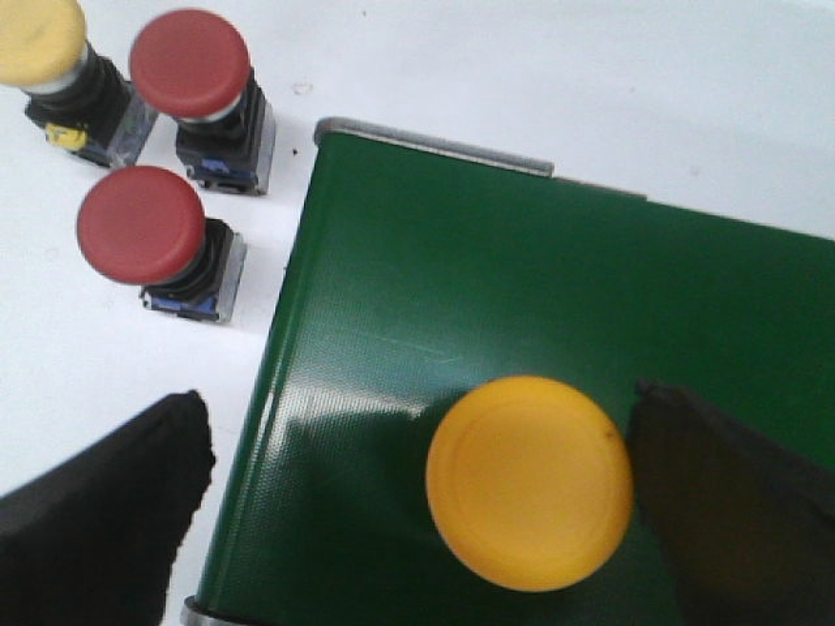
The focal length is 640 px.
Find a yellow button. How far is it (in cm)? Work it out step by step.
Location: (529, 481)
Edge pixels: (426, 499), (630, 468)
Size in pixels = sqrt((630 - 426)^2 + (499 - 468)^2) = 206 px
True size ≈ 3.8 cm
Depth = focal length * true size / size in pixels = 640 * 3.8 / 206 = 11.8 cm
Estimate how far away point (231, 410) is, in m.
0.26
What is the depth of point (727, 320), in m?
0.21
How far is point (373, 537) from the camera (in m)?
0.19
